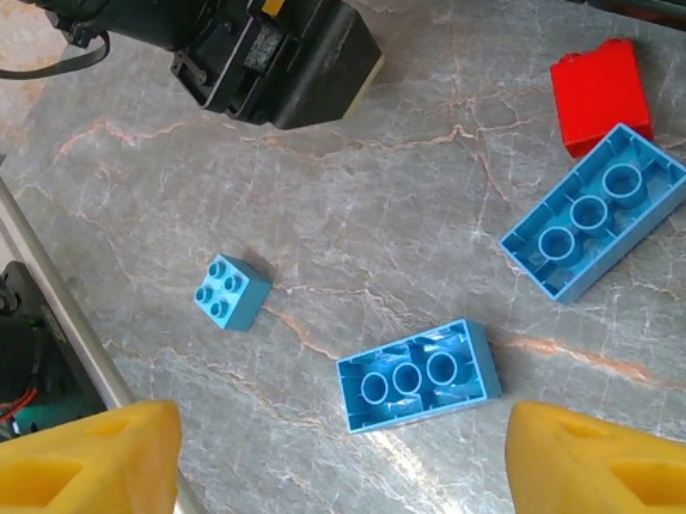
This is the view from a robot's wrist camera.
Prompt: Identify the one closer to the camera: the blue brick @ (421, 374) or the point at (357, 294).
Response: the blue brick @ (421, 374)

Prompt: From the camera, how far is the point at (13, 257)? I need it in mm.
Response: 488 mm

Prompt: What's the camera depth reading for the point at (183, 281)? I need it in mm.
Response: 354 mm

Prompt: how far the blue brick @ (421, 374) from the point at (357, 294)
I need it in mm.
Response: 63 mm

Prompt: Distance from camera: which is greater, the point at (130, 348) or the point at (499, 385)?
Response: the point at (130, 348)

Prompt: Can you measure the point at (555, 82) to the point at (130, 348)? I need it in mm.
Response: 304 mm

Prompt: Estimate the true distance between the point at (13, 257) and the point at (274, 389). I need it in mm.
Response: 330 mm

